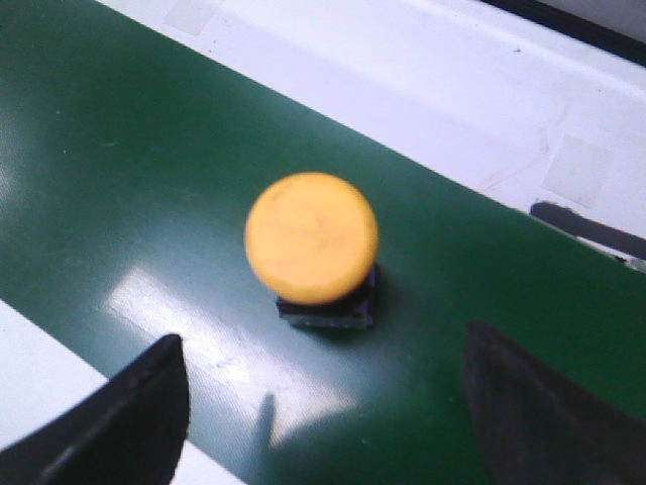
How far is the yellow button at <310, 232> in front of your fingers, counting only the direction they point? The yellow button at <310, 232>: 0.040 metres.
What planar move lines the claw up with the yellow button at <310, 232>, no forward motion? Adjust 0.006 metres to the left and 0.018 metres up.
